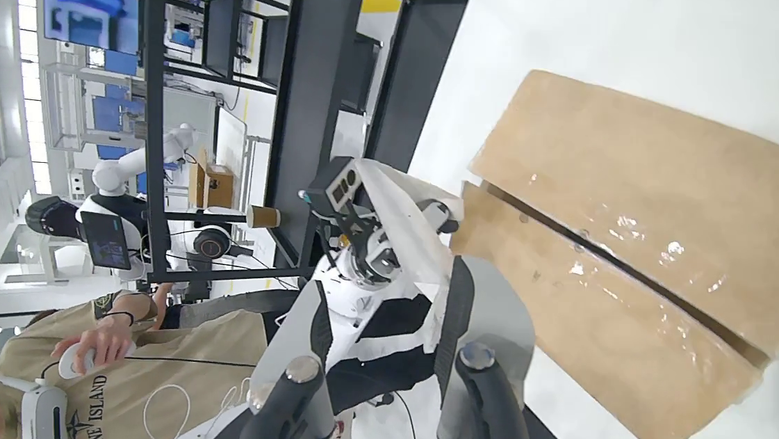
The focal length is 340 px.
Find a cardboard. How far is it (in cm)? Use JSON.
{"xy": [724, 216], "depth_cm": 22.0}
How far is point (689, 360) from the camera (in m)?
0.241
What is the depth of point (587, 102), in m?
0.300
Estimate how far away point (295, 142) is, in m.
0.938
